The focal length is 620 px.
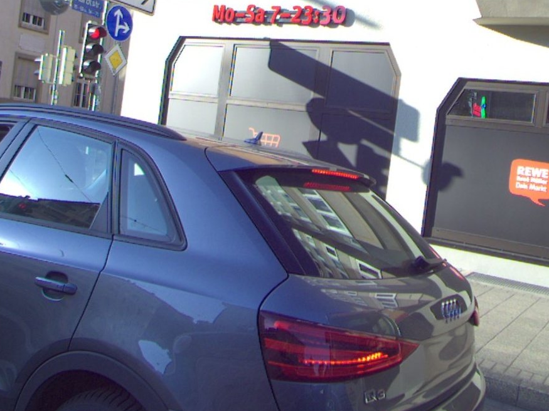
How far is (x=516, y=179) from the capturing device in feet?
28.9

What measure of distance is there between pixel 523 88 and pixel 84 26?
27239 millimetres

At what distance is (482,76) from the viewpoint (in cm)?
894

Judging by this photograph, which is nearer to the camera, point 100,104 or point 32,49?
point 32,49

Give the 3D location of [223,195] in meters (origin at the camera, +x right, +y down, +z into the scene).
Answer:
(-0.17, -0.04, 2.07)

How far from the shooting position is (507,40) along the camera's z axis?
28.7ft

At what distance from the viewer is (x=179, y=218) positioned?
3.40m

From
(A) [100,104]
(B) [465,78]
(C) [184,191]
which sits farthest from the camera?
(A) [100,104]

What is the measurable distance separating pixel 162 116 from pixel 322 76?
12.0 ft

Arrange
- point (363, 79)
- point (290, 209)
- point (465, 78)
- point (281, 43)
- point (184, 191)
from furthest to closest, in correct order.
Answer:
point (281, 43), point (363, 79), point (465, 78), point (290, 209), point (184, 191)

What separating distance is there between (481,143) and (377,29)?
248 cm

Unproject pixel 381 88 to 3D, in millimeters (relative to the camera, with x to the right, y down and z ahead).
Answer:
(1740, -1822, 9833)

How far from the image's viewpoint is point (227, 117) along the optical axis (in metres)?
11.5

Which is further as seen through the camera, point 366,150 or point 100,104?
point 100,104

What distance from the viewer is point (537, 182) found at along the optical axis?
28.4 ft

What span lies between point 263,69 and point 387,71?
2.39 metres

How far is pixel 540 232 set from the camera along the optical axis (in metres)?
8.65

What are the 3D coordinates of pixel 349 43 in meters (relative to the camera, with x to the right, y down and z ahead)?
(1.26, -2.61, 10.17)

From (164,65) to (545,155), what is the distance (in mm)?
7317

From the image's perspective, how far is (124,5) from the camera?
10563 millimetres

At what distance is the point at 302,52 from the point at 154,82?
3373mm

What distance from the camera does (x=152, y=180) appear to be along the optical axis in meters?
2.33

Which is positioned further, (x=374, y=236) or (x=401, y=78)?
(x=401, y=78)
